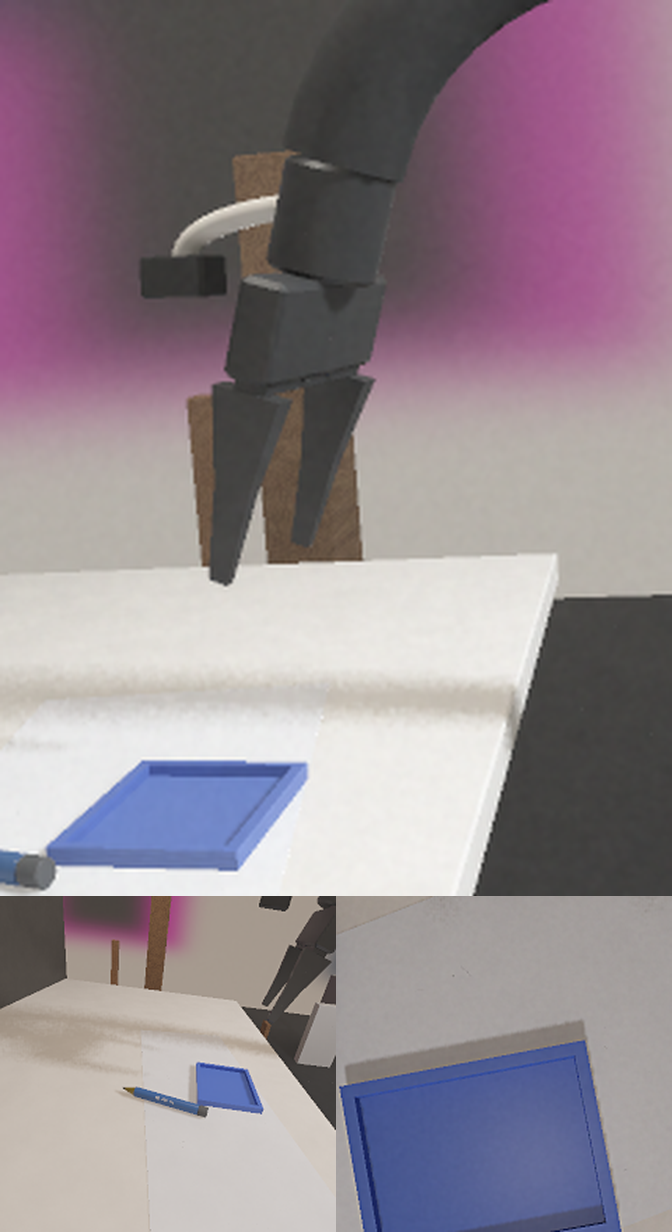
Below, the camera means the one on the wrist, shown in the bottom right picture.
**How far is the surface at (557,1033) away from the tray at (480,1160) in cm? Roughly is fine.**
8 cm

**what is distance of the tray at (480,1160) to the camera
(Unit: cm) Roughly is fine.**
28 cm

**the depth at the surface at (557,1033) in cm? Roughly is fine.**
29 cm

**How far does the camera sit from the surface at (517,1183) in cm? Roughly is fine.**
28 cm

**distance from camera to the surface at (377,1190) in cm? Roughly is fine.**
28 cm

**What depth would a depth sensor at the camera report for the surface at (346,1100) in cm? Roughly is fine.**
29 cm

